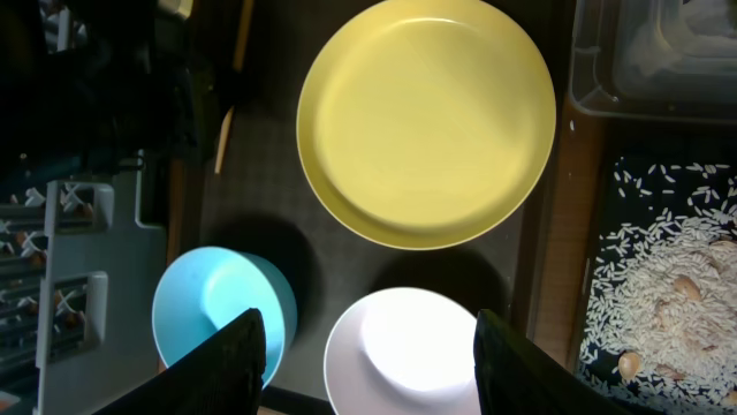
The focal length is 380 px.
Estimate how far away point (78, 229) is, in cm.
27.7
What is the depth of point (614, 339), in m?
0.251
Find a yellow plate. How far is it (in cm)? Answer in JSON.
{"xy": [426, 113], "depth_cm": 28.2}
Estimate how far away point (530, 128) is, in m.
0.257
